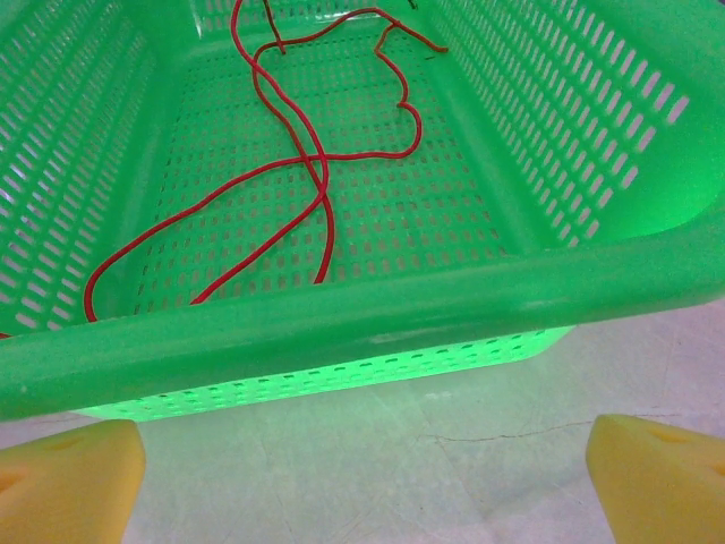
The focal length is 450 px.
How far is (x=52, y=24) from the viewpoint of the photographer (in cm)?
22.2

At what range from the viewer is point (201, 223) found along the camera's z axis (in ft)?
0.74

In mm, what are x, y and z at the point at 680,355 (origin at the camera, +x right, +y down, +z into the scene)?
(123, 31, 168)

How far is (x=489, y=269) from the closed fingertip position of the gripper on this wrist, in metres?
0.04

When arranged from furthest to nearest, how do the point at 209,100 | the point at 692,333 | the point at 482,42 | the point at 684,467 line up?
the point at 209,100
the point at 482,42
the point at 692,333
the point at 684,467

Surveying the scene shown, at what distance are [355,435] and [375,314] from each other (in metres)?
0.10

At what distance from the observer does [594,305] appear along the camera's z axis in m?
0.08

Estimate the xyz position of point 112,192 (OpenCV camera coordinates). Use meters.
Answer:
(-0.127, -0.042, 0.230)

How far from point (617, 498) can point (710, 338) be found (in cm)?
12.4

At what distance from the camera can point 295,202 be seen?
0.758 feet

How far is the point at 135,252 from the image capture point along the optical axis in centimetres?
21.7

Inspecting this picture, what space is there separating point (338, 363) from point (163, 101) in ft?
0.94

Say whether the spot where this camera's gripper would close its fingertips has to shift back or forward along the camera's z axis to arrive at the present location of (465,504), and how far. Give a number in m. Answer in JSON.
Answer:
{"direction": "forward", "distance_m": 0.049}

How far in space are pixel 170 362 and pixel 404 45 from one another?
12.56 inches

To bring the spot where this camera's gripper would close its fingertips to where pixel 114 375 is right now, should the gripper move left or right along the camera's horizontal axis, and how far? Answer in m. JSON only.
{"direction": "left", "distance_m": 0.044}

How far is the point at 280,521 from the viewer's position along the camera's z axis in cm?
14.4

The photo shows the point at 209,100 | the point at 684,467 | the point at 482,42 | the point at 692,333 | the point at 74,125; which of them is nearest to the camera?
the point at 684,467

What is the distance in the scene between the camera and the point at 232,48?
34.9 centimetres

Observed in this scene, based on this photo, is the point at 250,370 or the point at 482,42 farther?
the point at 482,42

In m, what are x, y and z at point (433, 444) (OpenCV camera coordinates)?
(0.027, 0.060, 0.155)

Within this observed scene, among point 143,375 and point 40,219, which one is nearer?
point 143,375

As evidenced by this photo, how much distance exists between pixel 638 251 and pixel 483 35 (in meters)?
0.22

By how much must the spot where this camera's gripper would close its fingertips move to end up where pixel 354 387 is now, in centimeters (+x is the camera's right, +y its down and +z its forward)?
(-0.3, 0.8, 7.6)

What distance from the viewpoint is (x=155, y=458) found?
6.28 inches

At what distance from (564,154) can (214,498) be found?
18.7 centimetres

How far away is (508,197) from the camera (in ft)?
0.71

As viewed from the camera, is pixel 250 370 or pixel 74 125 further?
pixel 74 125
